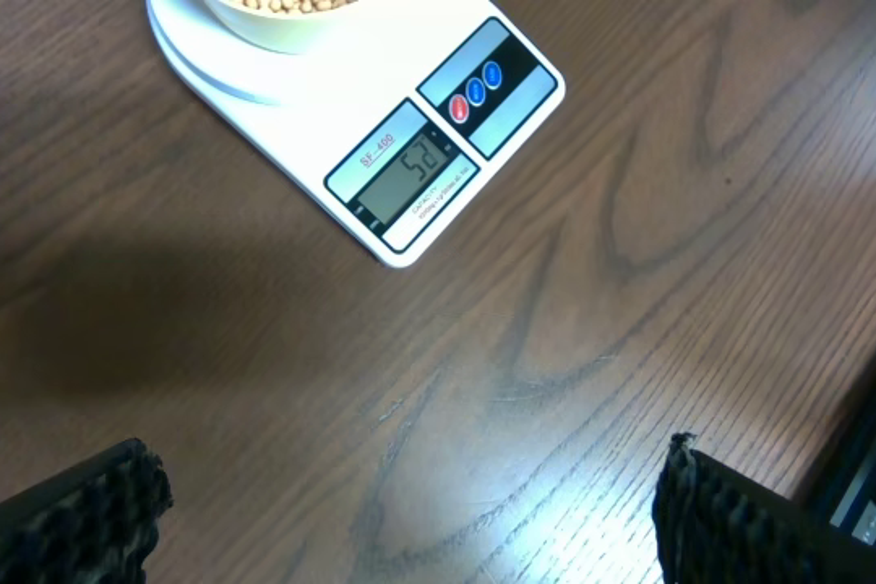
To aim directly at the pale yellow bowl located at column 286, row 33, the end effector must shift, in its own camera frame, up.
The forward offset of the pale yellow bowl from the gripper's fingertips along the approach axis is 19 centimetres.
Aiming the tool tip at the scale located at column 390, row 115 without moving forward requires 1 centimetre to the left and 3 centimetres up.
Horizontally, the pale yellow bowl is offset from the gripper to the left.
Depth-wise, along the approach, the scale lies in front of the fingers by 22 centimetres.
